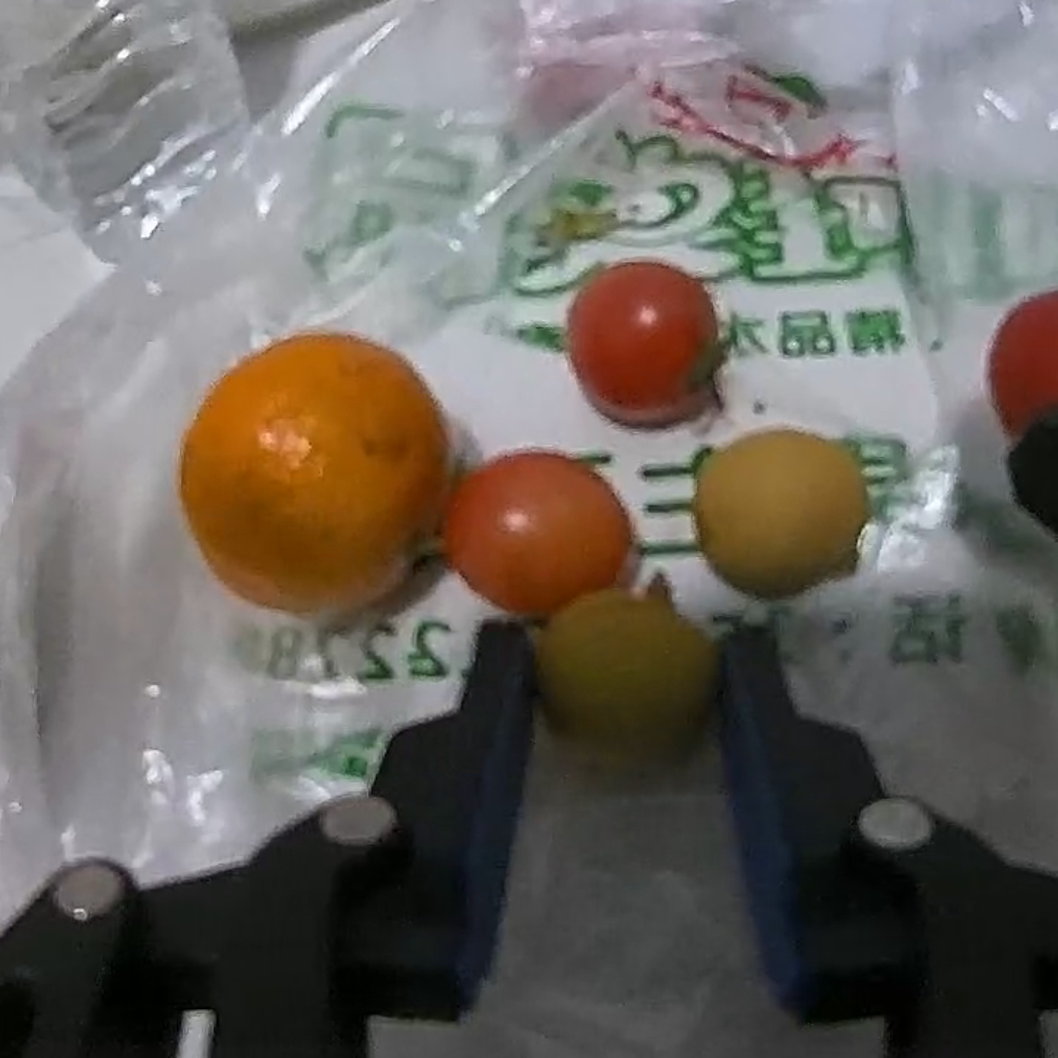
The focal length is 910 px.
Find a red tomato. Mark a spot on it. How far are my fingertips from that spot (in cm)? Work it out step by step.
Where the fingertips would meet: pixel (616, 665), depth ≈ 13.1 cm
Red tomato: pixel (538, 532), depth ≈ 12.7 cm
Ahead = object depth - fingertip depth = 12.7 - 13.1 = -0.4 cm
Right of the fingertips ≈ -1.1 cm
Down from the fingertips ≈ -2.0 cm
Straight-line distance = √(ahead² + right² + down²) = √((-0.4)² + (-1.1)² + (-2.0)²) = 2.3 cm
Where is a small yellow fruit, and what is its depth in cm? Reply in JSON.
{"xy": [626, 697], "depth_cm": 11.1}
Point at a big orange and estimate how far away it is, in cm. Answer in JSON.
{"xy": [317, 469], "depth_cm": 12.0}
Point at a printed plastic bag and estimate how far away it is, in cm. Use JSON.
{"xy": [774, 215], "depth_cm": 19.2}
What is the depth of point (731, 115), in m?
0.19
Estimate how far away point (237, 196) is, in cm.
15.9
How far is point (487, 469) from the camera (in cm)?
13.2
